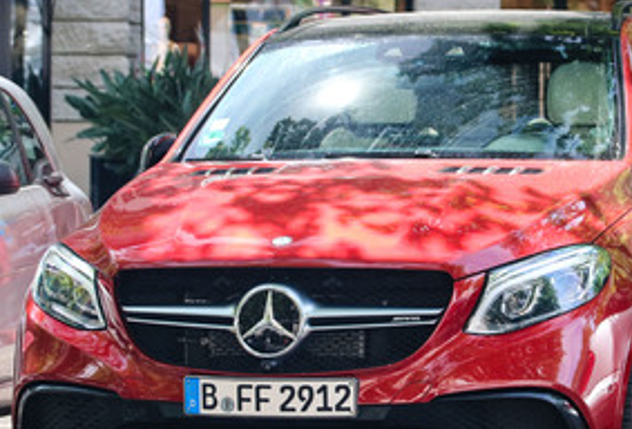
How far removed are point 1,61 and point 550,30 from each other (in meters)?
18.2

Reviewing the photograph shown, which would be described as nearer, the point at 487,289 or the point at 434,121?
the point at 487,289

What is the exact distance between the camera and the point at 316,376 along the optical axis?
6.09 meters

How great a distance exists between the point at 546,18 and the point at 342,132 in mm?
1020

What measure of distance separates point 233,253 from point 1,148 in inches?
129

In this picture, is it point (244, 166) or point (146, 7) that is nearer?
point (244, 166)

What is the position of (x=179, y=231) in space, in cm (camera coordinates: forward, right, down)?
(645, -41, 5)

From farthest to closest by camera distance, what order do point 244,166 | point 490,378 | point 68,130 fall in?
1. point 68,130
2. point 244,166
3. point 490,378

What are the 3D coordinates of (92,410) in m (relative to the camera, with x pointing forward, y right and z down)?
(6.37, -0.66, 0.58)

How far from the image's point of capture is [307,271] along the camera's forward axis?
616 cm

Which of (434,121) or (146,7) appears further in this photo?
(146,7)

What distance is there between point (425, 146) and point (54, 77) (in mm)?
18347

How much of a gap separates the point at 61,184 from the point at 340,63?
2525 millimetres

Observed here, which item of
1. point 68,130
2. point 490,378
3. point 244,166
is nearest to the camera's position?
point 490,378

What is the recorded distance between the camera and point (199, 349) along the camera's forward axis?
20.4 feet

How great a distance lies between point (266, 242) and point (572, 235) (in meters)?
0.91

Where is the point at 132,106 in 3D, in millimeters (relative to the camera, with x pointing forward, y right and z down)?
(17210, -1467, -868)

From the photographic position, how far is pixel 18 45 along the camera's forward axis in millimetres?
25314

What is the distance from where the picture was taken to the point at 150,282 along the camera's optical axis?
6326 millimetres

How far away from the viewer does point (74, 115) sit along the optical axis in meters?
25.1

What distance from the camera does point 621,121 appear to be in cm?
724

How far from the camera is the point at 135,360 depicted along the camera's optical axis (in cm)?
628

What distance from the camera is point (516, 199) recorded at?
256 inches
